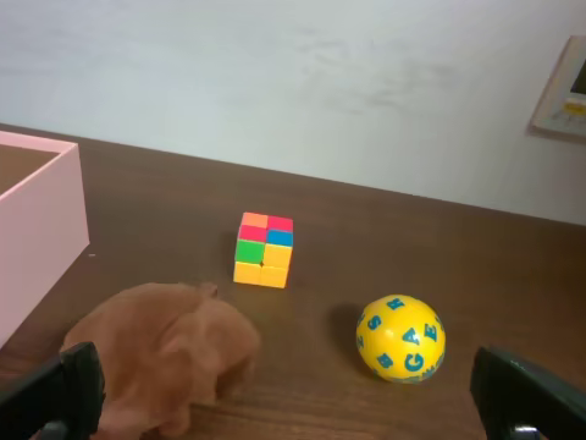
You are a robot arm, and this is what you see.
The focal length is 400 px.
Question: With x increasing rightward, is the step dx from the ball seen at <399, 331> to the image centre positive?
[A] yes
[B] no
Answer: B

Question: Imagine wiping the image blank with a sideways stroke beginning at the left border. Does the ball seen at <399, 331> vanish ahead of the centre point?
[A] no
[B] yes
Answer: A

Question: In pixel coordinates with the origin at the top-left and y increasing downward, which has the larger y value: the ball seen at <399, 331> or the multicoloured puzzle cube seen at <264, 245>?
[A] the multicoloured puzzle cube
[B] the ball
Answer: B

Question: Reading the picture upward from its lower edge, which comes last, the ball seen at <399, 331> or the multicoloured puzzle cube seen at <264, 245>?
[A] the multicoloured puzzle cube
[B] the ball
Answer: A

